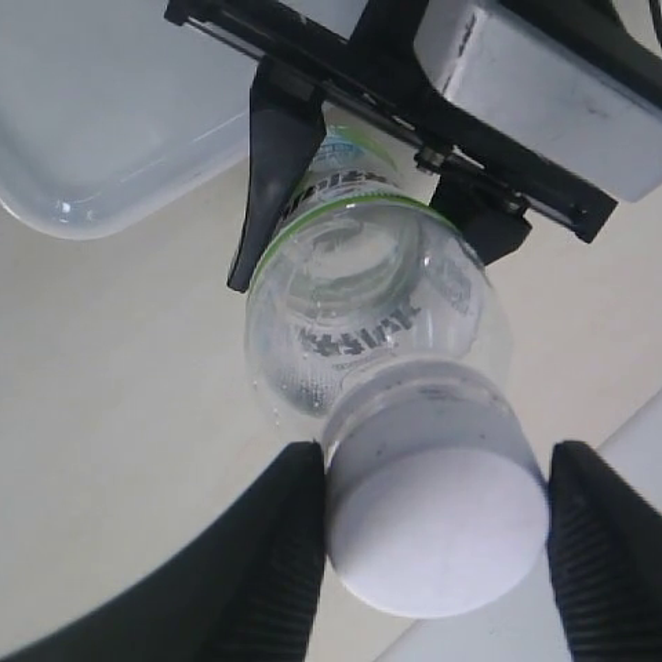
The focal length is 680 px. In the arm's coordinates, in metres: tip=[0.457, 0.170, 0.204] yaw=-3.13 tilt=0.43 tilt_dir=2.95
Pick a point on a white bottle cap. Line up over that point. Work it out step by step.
White bottle cap: at (415, 454)
Spot straight below the gripper: (219, 172)
Error right in the picture: about -0.010 m, after correcting for the viewing angle (in raw pixels, the point is right of the landing spot)
Error up in the picture: about 0.019 m, after correcting for the viewing angle (in raw pixels, the point is below the landing spot)
Picture right, in the arm's axes = (cos(yaw), sin(yaw)) = (cos(-3.13), sin(-3.13)) = (-1.000, -0.012)
Picture up, in the arm's axes = (-sin(yaw), cos(yaw)) = (0.012, -1.000)
Move = error right * picture right + error up * picture up = -0.010 * (-1.000, -0.012) + 0.019 * (0.012, -1.000) = (0.010, -0.019) m
New position = tip + move = (0.457, 0.170) + (0.010, -0.019) = (0.467, 0.151) m
Distance to move = sqrt(0.010^2 + (-0.019)^2) = 0.021 m
Already lined up (within 0.02 m)? 0.021 >= 0.02, so no
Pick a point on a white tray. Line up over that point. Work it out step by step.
White tray: at (119, 104)
Spot straight below the gripper: (219, 172)
Error right in the picture: about -0.037 m
Error up in the picture: about 0.031 m
Picture right, in the arm's axes = (cos(yaw), sin(yaw)) = (cos(-3.13), sin(-3.13)) = (-1.000, -0.012)
Picture up, in the arm's axes = (-sin(yaw), cos(yaw)) = (0.012, -1.000)
Move = error right * picture right + error up * picture up = -0.037 * (-1.000, -0.012) + 0.031 * (0.012, -1.000) = (0.037, -0.031) m
New position = tip + move = (0.457, 0.170) + (0.037, -0.031) = (0.494, 0.139) m
Distance to move = sqrt(0.037^2 + (-0.031)^2) = 0.048 m
Already lined up (within 0.02 m)? 0.048 >= 0.02, so no
